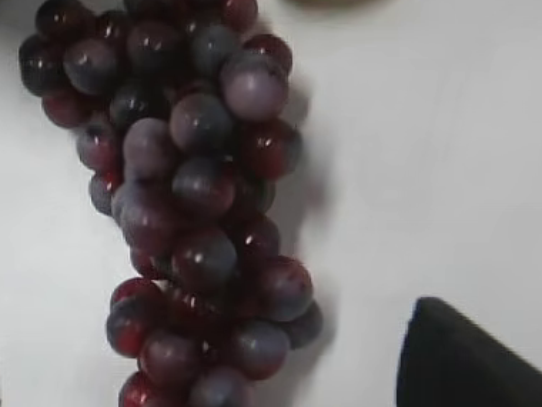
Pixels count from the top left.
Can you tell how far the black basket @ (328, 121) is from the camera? not in view
